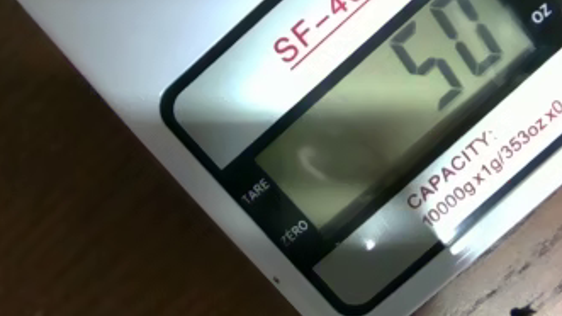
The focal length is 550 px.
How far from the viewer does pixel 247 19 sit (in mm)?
97

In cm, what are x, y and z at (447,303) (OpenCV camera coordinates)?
(3.6, 3.1, 12.2)

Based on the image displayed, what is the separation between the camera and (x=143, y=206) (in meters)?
0.121

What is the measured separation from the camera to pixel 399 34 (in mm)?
101

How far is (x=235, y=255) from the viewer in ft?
0.397

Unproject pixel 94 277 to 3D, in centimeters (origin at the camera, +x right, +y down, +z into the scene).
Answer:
(-4.2, 2.7, 12.1)

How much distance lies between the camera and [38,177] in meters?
0.120

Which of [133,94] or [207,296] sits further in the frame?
[207,296]

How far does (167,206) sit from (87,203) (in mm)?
18

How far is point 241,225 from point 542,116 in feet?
0.192

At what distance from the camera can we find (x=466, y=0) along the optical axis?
0.101 meters

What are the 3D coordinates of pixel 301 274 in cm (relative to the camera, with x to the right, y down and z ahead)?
(0.4, 2.2, 10.3)

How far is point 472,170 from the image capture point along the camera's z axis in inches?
4.10

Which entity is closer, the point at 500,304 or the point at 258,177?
the point at 258,177

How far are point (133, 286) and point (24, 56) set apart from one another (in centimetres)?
5.7

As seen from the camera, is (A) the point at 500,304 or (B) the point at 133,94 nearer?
(B) the point at 133,94

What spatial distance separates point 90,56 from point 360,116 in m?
0.049

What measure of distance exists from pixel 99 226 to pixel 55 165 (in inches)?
0.67

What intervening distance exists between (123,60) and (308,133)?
1.40 inches

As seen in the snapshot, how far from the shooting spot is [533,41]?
103mm

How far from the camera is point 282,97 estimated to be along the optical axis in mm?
100
